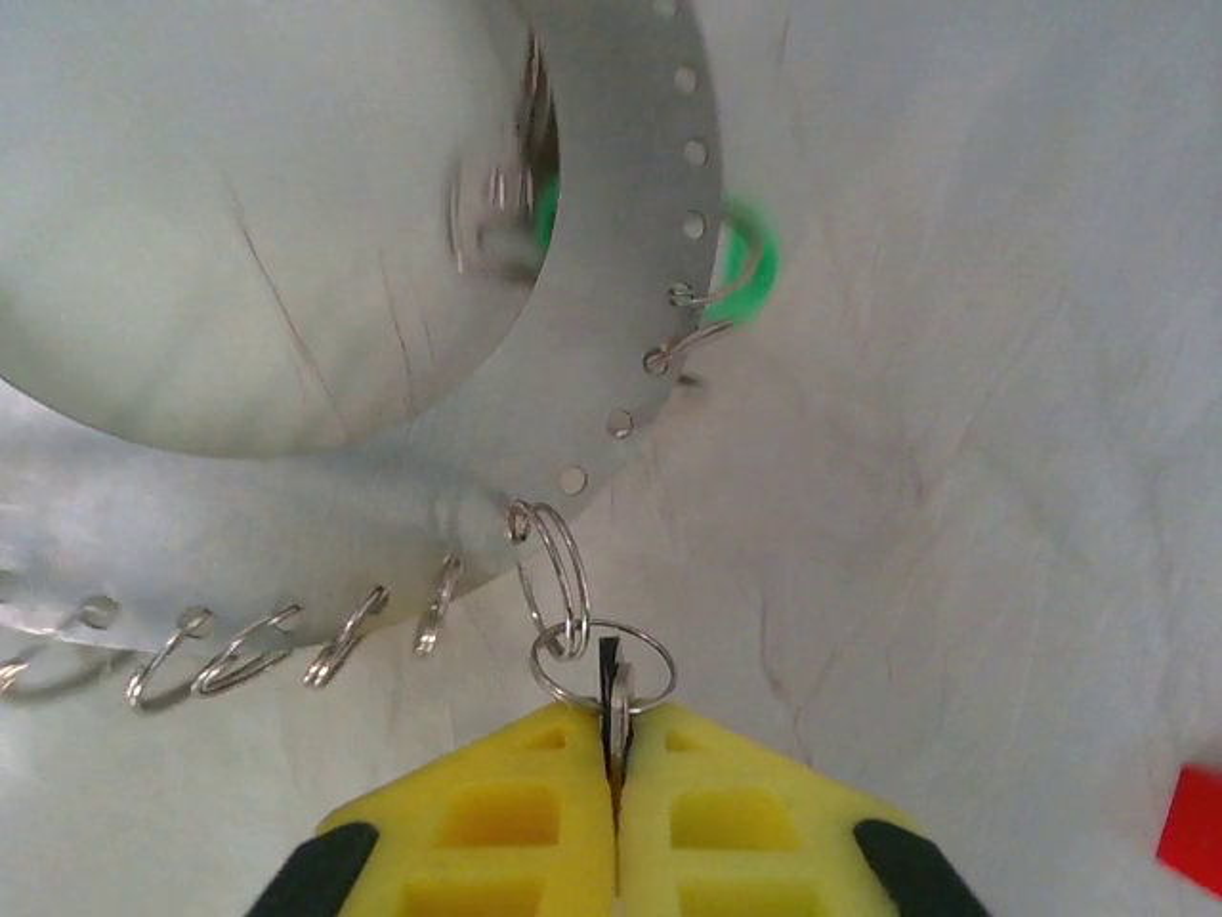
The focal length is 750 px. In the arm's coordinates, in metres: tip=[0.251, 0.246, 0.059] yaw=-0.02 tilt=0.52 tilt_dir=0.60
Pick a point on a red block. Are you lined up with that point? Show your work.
Red block: pixel (1190, 849)
Where the gripper would land: (501, 617)
Error right in the picture: about 0.203 m
Error up in the picture: about -0.103 m
Picture right, in the arm's axes = (cos(yaw), sin(yaw)) = (cos(-0.02), sin(-0.02)) = (1.000, -0.020)
Picture up, in the arm's axes = (-sin(yaw), cos(yaw)) = (0.020, 1.000)
Move = error right * picture right + error up * picture up = 0.203 * (1.000, -0.020) + (-0.103) * (0.020, 1.000) = (0.201, -0.107) m
New position = tip + move = (0.251, 0.246) + (0.201, -0.107) = (0.452, 0.139) m
Length of the move = sqrt(0.201^2 + (-0.107)^2) = 0.228 m
Lined up (within 0.02 m)? 0.228 >= 0.02, so no
